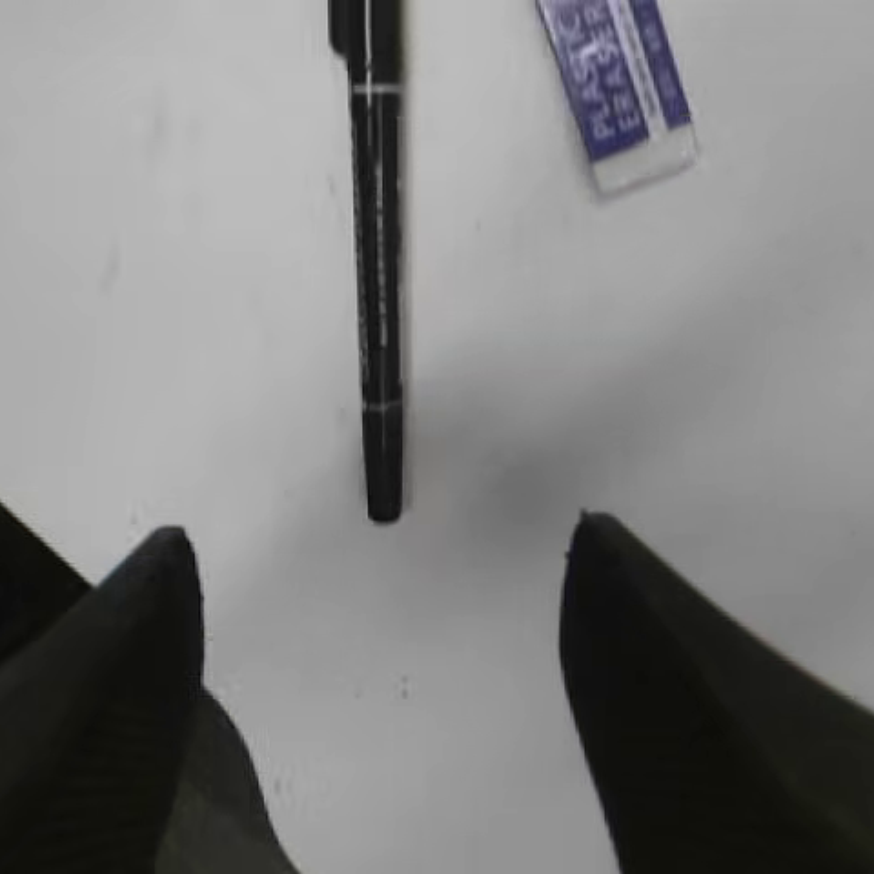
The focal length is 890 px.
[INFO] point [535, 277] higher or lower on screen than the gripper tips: higher
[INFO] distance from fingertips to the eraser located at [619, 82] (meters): 0.10
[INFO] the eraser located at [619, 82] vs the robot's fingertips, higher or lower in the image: higher
